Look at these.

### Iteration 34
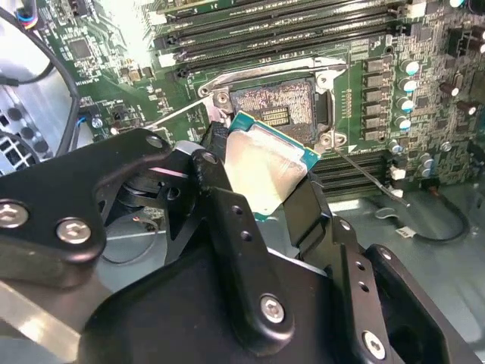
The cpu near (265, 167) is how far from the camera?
It's 14.3 cm away.
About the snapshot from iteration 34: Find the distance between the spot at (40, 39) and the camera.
It's 18.9 cm away.
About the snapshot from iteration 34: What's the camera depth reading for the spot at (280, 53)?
It's about 19.6 cm away.

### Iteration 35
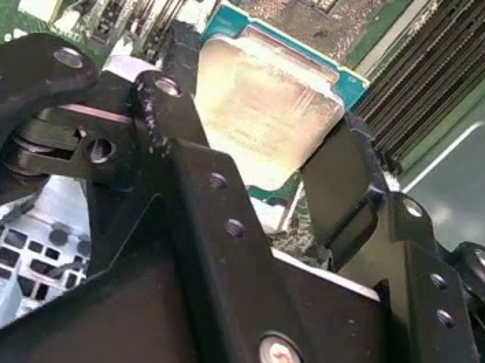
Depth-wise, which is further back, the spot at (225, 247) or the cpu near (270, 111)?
The cpu near (270, 111) sits farther back.
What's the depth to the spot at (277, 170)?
Somewhere near 15.9 cm.
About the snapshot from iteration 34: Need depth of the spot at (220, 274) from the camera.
Looks like 7.1 cm.
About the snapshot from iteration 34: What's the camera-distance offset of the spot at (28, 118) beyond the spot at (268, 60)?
4.3 cm farther.

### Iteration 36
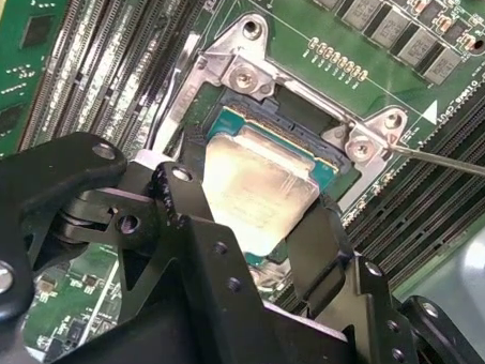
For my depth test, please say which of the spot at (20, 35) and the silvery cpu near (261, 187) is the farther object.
The silvery cpu near (261, 187) is the farther one.
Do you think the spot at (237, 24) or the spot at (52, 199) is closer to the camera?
Should be the spot at (52, 199).
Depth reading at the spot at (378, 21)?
12.4 cm, roughly.
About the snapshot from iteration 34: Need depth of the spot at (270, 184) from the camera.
I'd say 14.9 cm.

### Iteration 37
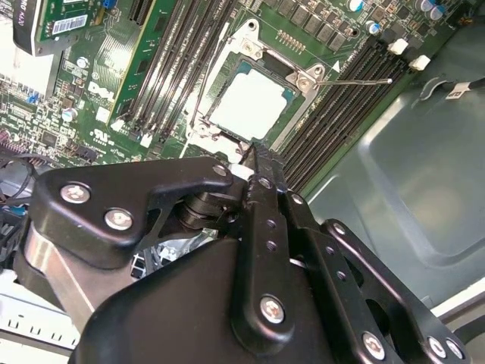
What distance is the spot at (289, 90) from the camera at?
22.0 cm or so.
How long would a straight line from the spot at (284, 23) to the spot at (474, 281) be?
They're about 17.7 cm apart.
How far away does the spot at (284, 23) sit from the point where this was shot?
19.8 cm or so.
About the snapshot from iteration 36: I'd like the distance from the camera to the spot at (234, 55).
It's roughly 13.1 cm from the lens.
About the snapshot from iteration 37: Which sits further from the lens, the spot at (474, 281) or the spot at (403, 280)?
The spot at (403, 280).
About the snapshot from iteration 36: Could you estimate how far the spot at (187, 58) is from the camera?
13.4 cm or so.
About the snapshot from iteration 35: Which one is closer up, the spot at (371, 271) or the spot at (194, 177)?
The spot at (194, 177), it seems.
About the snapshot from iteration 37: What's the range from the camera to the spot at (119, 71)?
Estimated at 22.0 cm.
